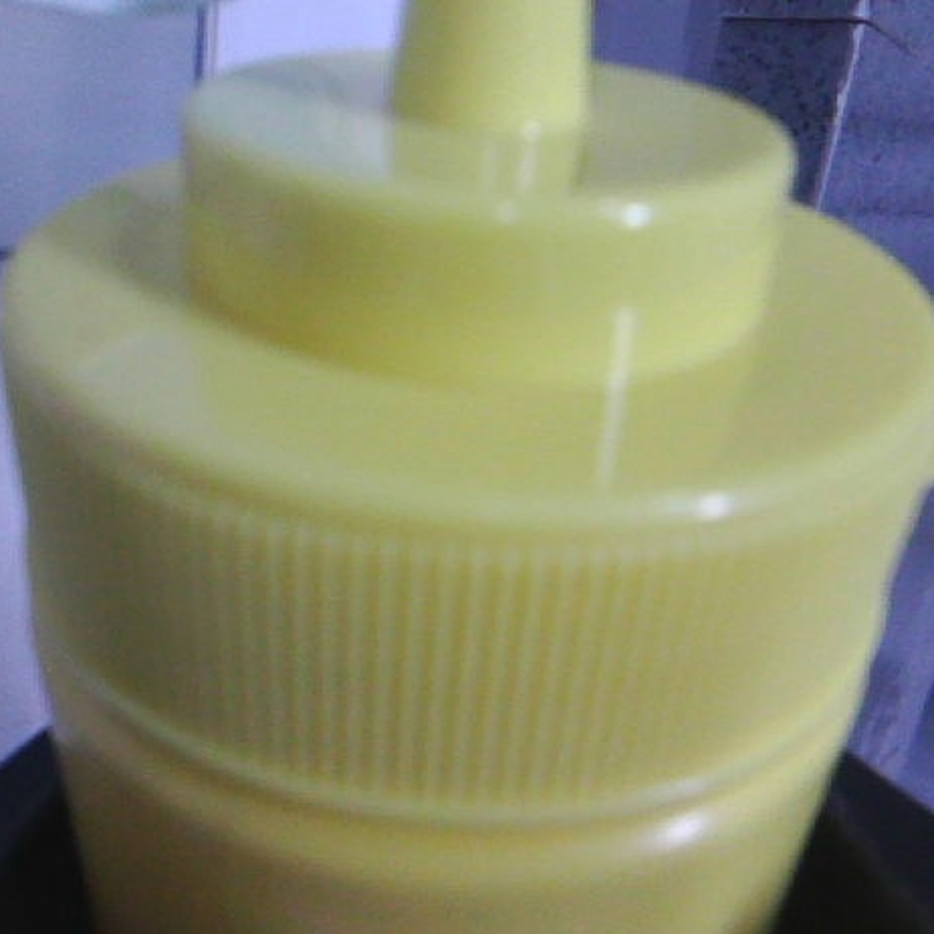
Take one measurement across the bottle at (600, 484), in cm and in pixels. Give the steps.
Actual size ≈ 5.7 cm
Edge pixels: (27, 484), (924, 484)
Size in pixels = 924 - 27 = 897 px
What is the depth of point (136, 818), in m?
0.065
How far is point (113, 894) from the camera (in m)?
0.068
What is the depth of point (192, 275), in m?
0.064
